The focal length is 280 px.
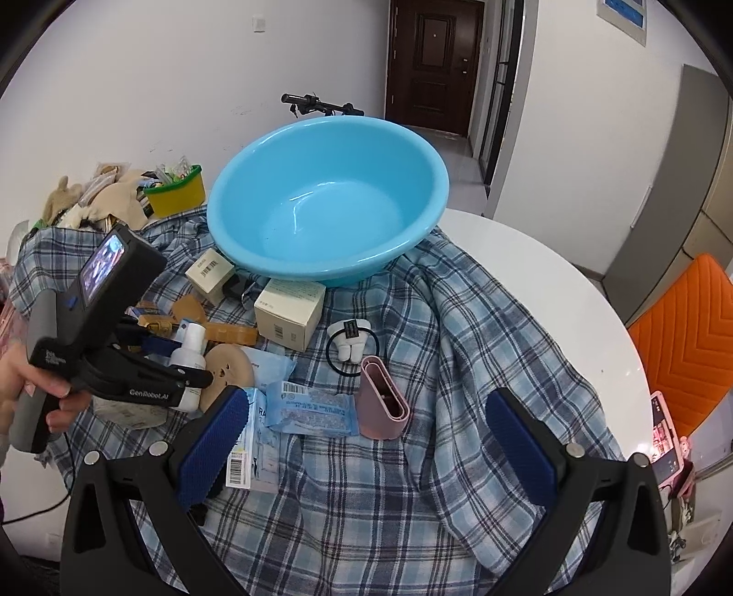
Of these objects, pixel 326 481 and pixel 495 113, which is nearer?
pixel 326 481

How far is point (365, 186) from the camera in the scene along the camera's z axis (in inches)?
17.31

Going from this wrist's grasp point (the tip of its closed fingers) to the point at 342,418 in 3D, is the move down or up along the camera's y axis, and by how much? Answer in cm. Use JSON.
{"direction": "down", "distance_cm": 6.1}

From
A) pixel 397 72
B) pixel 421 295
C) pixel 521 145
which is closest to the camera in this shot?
pixel 421 295

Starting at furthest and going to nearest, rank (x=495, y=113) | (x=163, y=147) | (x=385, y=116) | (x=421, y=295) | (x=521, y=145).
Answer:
(x=385, y=116) > (x=495, y=113) > (x=521, y=145) > (x=163, y=147) > (x=421, y=295)

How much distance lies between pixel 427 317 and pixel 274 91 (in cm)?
147.9

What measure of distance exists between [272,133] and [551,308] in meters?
0.51

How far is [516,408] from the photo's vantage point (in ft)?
0.28

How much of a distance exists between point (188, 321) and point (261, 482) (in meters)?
0.21

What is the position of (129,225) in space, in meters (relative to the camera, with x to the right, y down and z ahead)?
(-0.533, -0.186, 0.451)

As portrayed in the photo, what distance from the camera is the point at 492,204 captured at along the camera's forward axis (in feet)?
5.10

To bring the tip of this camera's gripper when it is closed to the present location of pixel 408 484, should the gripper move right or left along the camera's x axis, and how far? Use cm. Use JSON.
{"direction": "right", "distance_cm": 3.8}

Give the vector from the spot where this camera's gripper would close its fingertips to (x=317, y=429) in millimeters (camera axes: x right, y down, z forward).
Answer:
(-42, 68, 96)

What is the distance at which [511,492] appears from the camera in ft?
0.64

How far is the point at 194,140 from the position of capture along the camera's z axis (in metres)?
0.77

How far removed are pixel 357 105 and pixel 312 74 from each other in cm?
108.0

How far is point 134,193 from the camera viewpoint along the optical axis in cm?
47.9

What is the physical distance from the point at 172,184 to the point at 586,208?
188.9 centimetres

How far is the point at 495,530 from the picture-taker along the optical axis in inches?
6.86

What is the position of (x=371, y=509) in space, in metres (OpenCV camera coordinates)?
(0.006, 0.179, 0.204)

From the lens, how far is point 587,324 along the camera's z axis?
0.34 m

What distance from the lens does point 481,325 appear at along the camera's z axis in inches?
11.96

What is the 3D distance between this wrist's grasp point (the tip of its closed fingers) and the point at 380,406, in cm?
9.1

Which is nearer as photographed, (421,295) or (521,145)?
(421,295)

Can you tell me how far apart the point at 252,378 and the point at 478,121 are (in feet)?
11.40

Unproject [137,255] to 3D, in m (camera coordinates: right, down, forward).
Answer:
(-0.139, -0.032, 0.128)
